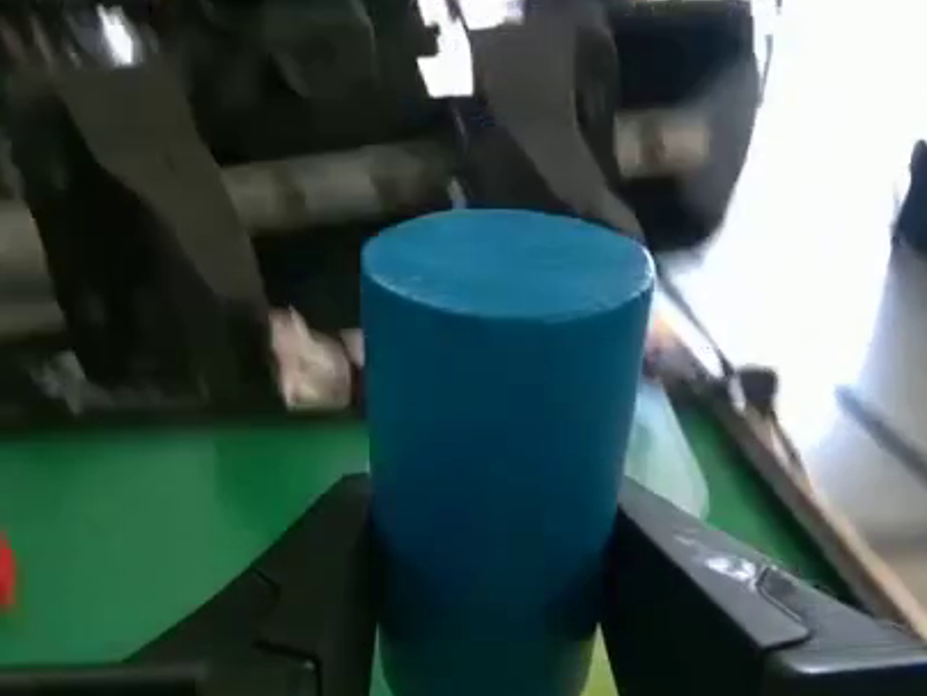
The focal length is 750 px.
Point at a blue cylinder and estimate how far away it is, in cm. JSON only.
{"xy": [508, 292], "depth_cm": 7.0}
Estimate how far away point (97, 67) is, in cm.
12.3
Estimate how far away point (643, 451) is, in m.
0.50
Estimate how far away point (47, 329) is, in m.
0.15
